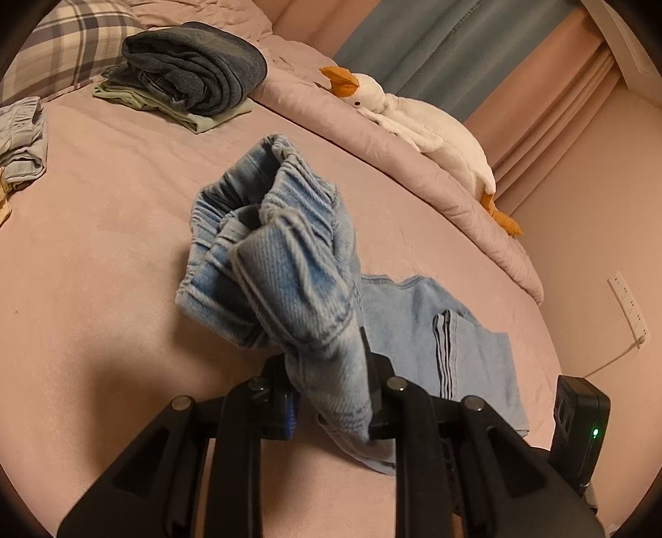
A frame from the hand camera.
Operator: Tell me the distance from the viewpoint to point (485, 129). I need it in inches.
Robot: 41.9 in.
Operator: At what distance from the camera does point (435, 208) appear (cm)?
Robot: 59.3 cm.
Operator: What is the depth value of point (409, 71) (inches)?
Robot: 34.5 in.
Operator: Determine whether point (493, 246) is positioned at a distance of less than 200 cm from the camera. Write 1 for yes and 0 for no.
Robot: 1
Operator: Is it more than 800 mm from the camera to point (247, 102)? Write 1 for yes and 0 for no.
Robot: 0
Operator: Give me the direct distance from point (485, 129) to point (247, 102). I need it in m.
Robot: 1.327 m.
